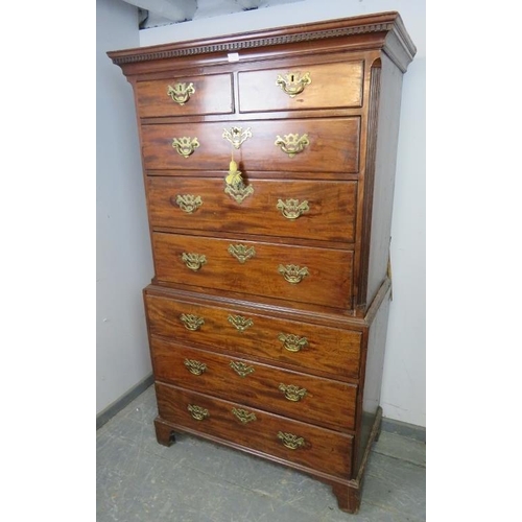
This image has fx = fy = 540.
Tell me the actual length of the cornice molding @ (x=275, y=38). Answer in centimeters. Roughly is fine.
100 centimeters
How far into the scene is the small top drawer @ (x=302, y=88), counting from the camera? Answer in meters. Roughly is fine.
1.90 meters
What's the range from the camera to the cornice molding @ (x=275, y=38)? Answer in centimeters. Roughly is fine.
186 centimeters
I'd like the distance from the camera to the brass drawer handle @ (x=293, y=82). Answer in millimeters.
1904 millimeters
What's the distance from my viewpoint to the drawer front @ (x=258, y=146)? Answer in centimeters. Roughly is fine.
203 centimeters
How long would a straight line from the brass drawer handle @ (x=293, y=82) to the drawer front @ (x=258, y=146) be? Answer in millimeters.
264 millimeters
